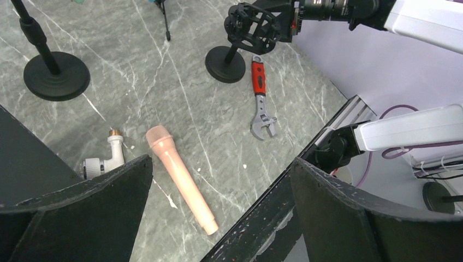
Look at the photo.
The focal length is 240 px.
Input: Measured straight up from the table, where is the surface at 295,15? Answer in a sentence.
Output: The surface at 295,15 is 0.217 metres above the table.
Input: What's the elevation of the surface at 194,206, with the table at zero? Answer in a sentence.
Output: Measured up from the table, the surface at 194,206 is at 0.027 metres.
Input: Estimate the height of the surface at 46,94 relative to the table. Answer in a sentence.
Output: The surface at 46,94 is 0.015 metres above the table.
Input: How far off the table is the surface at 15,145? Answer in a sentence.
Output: Measured up from the table, the surface at 15,145 is at 0.203 metres.
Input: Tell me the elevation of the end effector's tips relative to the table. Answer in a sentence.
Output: The tool tip's height over the table is 0.352 metres.
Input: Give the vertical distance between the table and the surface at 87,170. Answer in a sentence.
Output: The surface at 87,170 is 0.038 metres above the table.
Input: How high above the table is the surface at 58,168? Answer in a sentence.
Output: Measured up from the table, the surface at 58,168 is at 0.147 metres.
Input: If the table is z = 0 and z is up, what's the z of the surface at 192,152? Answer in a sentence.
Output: The surface at 192,152 is 0.000 metres above the table.
